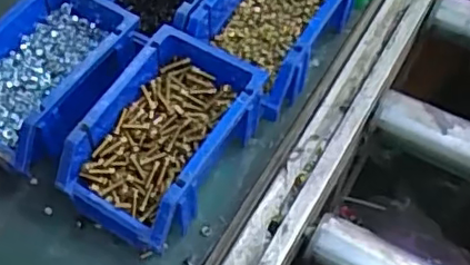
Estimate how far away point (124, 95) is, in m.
0.482
